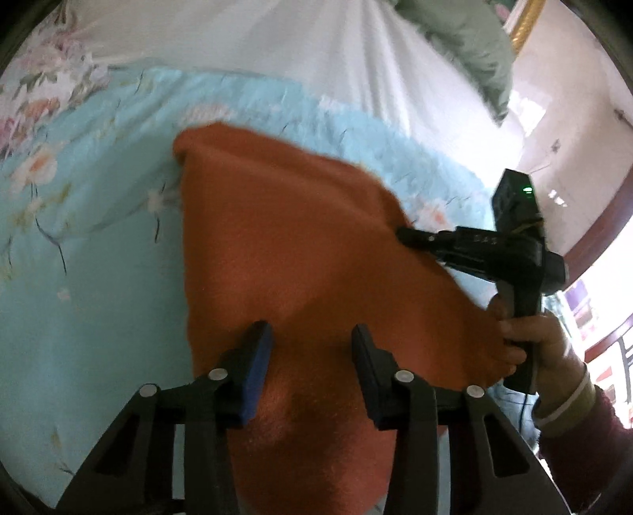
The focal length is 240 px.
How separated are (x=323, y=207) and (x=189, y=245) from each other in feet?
0.35

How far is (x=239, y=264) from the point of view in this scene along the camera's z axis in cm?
13.8

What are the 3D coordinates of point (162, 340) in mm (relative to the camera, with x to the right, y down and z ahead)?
(-92, 46, 124)

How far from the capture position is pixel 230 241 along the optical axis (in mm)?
143

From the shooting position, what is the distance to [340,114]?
0.39 m

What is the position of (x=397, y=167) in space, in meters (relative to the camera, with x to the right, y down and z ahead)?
(0.151, -0.175, 0.392)

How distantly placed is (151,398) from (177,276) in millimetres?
106

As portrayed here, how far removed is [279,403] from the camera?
4.13 inches

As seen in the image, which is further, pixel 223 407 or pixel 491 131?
pixel 491 131

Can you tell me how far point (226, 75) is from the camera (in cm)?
31.9

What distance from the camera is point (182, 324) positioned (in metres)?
0.14

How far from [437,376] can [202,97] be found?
42.9cm

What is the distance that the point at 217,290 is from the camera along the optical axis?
124 mm

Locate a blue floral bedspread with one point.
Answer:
(91, 309)

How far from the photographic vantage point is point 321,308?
14.5 centimetres

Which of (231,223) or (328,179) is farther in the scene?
(328,179)

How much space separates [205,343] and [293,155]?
0.636 ft

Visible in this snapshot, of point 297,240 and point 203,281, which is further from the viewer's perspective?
point 297,240
